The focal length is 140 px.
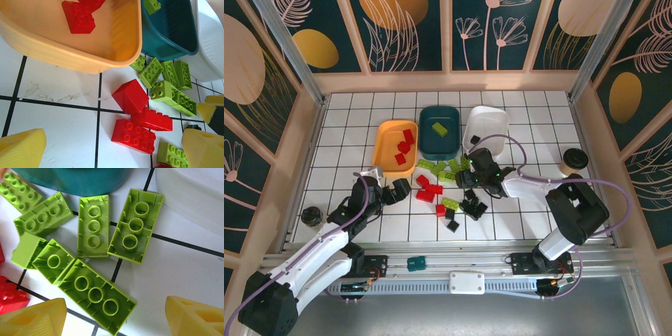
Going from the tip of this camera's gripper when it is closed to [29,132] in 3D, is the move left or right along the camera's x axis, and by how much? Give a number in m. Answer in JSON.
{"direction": "left", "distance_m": 0.051}

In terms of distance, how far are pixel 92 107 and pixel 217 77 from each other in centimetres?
32.0

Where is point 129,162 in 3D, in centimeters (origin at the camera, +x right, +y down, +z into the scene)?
(2.6, 11.2, 19.7)

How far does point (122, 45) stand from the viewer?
0.663 ft

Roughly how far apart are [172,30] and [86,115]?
0.974 feet

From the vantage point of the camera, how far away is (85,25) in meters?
0.191

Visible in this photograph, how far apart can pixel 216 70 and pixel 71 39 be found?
317mm

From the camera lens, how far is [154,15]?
340 mm

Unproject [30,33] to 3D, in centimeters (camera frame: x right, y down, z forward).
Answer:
(-6.1, -3.9, 10.4)

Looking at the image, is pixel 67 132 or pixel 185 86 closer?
pixel 67 132

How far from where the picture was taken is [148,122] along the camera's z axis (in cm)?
19.7

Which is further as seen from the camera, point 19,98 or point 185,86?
point 185,86

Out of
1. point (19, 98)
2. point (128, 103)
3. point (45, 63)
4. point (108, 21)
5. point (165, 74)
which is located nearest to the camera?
point (19, 98)

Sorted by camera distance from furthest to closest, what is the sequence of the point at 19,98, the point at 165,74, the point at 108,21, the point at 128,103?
the point at 165,74, the point at 108,21, the point at 128,103, the point at 19,98

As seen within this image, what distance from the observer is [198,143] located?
0.077 meters

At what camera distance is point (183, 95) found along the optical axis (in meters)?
0.286

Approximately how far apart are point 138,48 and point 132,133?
11.3cm

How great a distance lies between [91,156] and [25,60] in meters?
0.138

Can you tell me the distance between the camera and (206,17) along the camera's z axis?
17.42 inches

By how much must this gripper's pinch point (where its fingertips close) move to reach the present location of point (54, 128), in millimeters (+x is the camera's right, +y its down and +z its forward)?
(-65, 15, 62)

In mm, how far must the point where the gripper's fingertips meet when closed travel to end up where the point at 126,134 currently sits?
93

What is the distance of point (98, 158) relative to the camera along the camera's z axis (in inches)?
6.86

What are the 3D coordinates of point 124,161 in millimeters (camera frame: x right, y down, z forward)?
(19, 108, 194)

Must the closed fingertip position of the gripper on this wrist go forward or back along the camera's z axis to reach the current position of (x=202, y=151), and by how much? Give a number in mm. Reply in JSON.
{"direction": "back", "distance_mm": 19}

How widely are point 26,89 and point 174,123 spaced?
10.43 inches

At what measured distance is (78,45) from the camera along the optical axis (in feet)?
0.647

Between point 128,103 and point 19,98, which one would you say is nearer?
point 19,98
